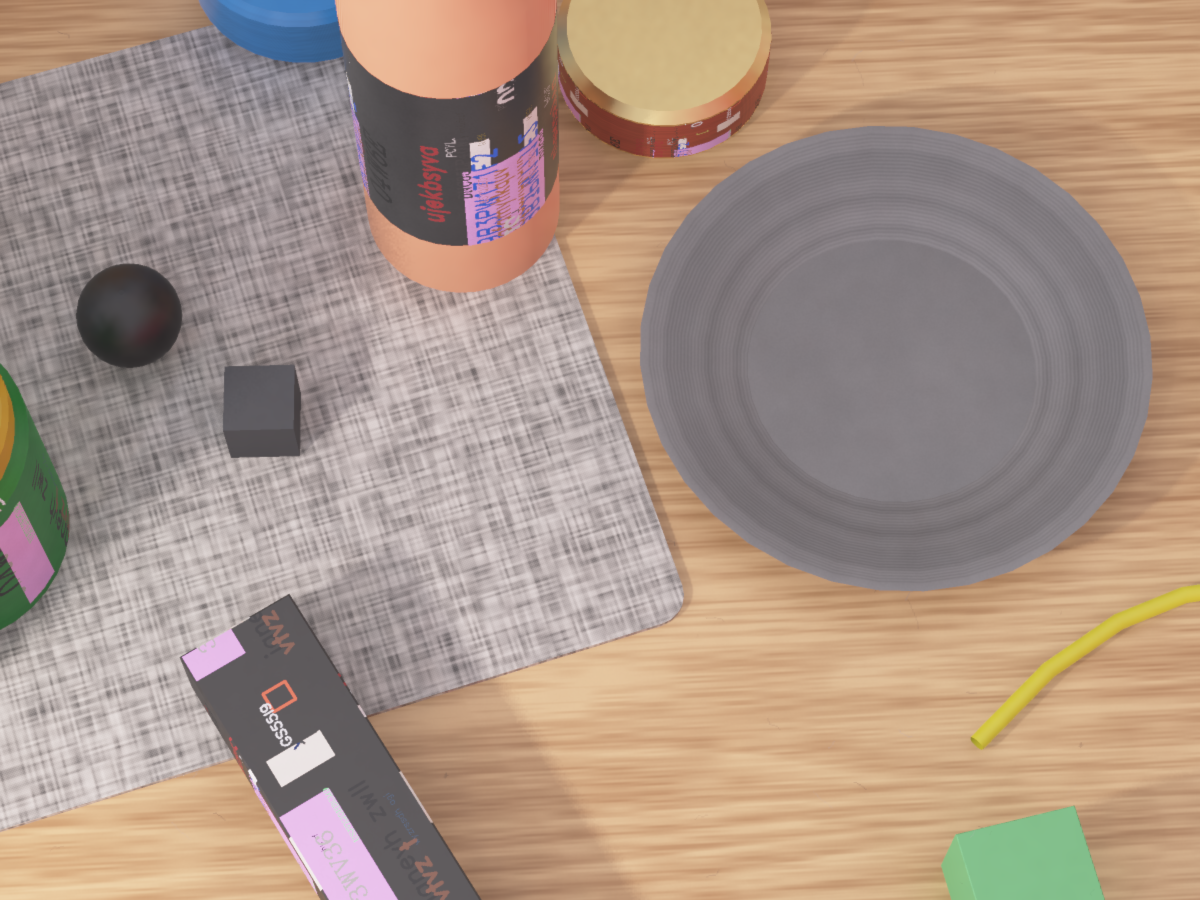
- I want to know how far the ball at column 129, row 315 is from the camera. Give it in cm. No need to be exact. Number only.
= 104
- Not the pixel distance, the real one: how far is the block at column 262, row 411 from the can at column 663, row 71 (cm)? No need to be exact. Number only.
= 21
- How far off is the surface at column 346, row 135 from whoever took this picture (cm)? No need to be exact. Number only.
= 112
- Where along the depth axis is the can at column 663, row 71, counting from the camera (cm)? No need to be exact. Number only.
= 109
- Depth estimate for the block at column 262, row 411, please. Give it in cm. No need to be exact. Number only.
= 104
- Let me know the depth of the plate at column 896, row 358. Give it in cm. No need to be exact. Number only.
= 108
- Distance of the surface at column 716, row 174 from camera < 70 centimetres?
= no
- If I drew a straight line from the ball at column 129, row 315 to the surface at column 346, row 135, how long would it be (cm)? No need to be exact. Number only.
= 13
